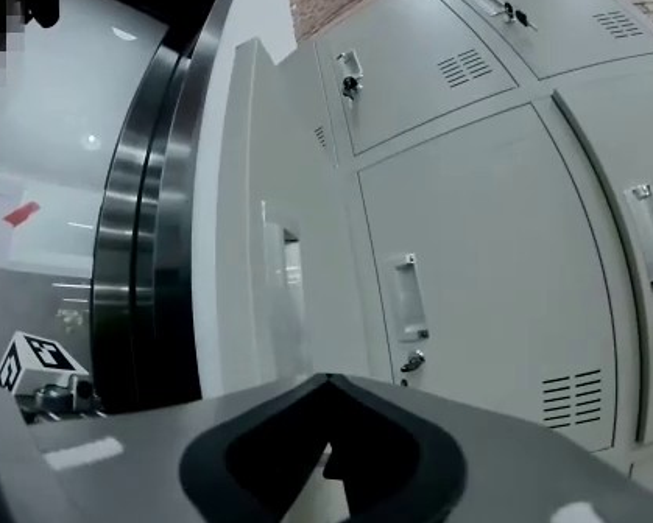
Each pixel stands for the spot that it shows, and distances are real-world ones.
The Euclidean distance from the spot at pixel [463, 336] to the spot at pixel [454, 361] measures 3.1 cm.
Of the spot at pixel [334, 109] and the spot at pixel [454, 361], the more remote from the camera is the spot at pixel [334, 109].
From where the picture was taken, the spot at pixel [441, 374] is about 24.0 cm away.
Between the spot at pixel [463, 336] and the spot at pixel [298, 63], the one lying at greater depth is the spot at pixel [298, 63].
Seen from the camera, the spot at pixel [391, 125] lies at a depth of 31.9 cm.
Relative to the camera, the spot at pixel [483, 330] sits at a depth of 22.0 cm.
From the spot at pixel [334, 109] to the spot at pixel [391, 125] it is 13.9 cm.
